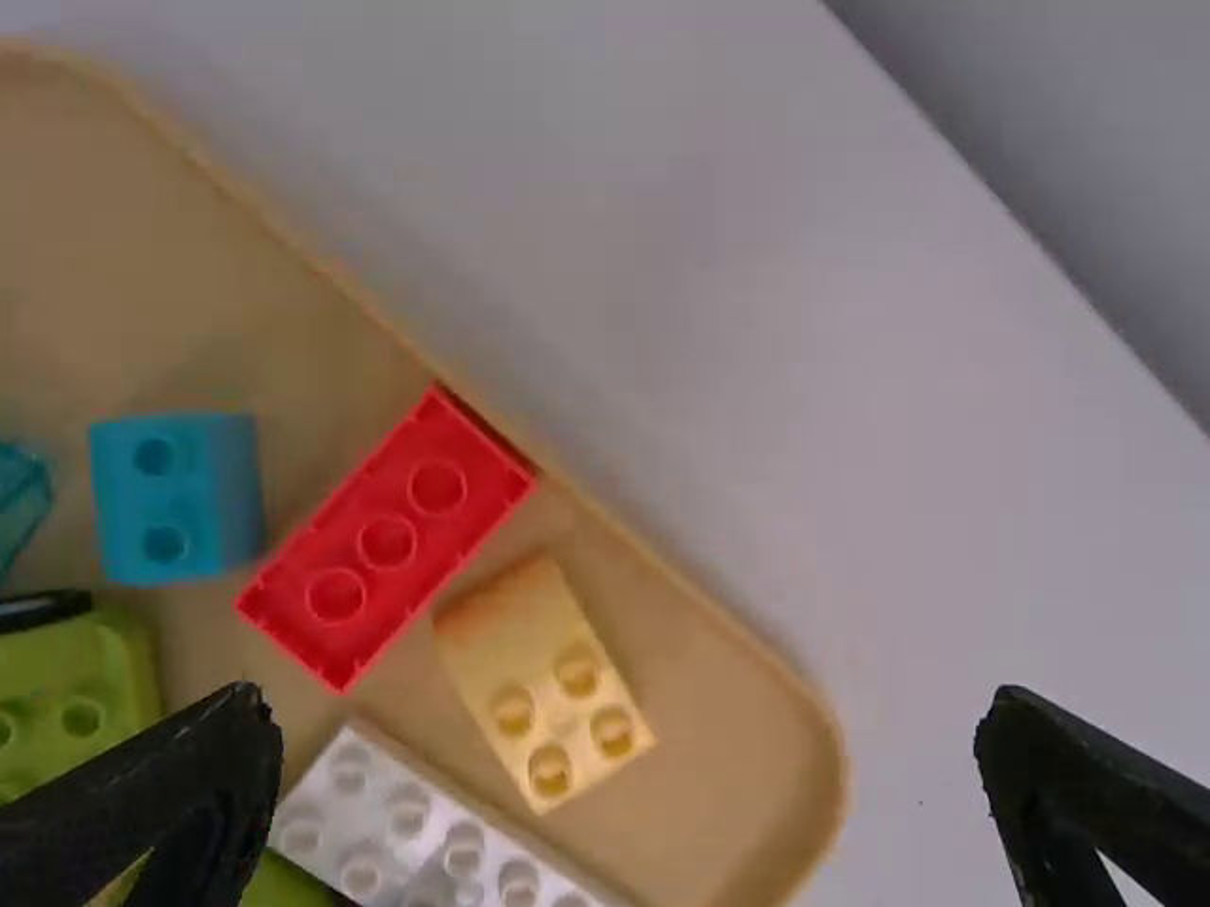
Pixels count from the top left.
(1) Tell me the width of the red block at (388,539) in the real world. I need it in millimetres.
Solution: About 32 millimetres, judging by the image.
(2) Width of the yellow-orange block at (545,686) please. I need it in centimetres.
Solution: Maybe 3.4 centimetres.
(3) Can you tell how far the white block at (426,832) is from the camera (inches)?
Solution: It's roughly 6.8 inches from the lens.
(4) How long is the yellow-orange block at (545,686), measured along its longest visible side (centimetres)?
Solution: My estimate is 5.3 centimetres.
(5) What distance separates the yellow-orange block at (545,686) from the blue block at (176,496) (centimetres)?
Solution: 8.8 centimetres
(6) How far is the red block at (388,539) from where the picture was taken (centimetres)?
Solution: It's roughly 16.8 centimetres from the lens.
